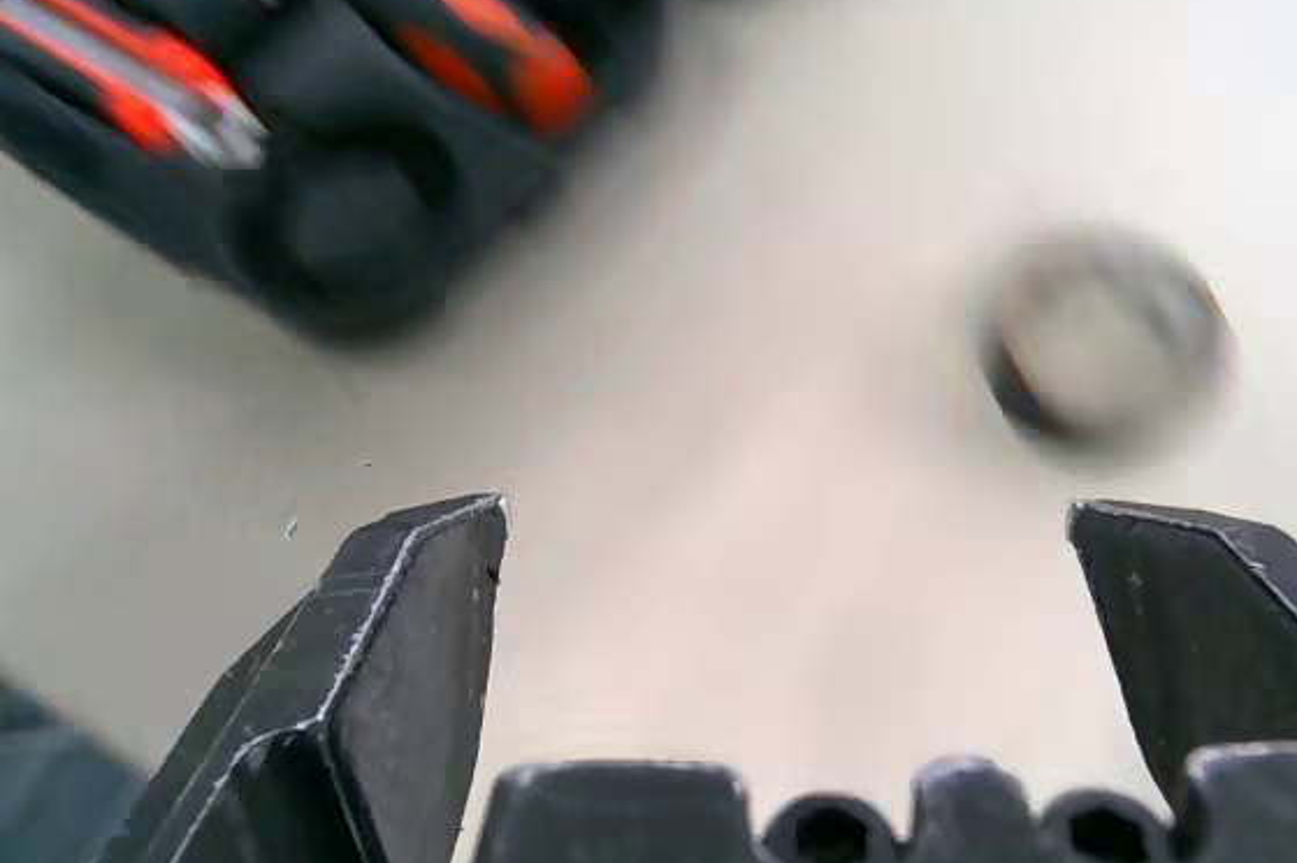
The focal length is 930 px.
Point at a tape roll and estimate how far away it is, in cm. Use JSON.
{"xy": [1103, 342], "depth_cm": 22.3}
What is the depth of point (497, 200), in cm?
22.1
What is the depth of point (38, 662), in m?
0.206
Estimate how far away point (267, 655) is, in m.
0.064
